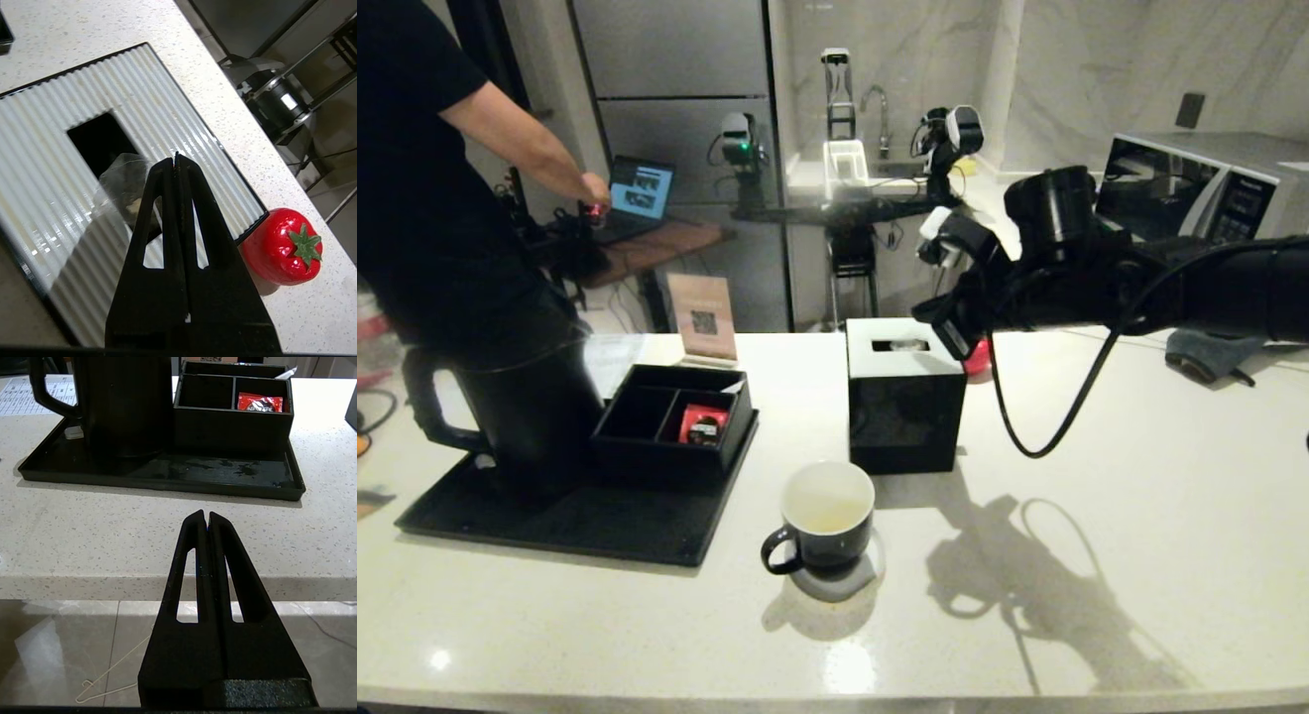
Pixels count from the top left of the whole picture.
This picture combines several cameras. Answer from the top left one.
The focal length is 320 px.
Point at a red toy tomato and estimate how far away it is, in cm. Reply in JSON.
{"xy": [283, 247], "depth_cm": 30.2}
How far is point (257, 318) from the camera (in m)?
0.068
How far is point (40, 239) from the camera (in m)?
0.138
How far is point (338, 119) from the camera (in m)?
1.332
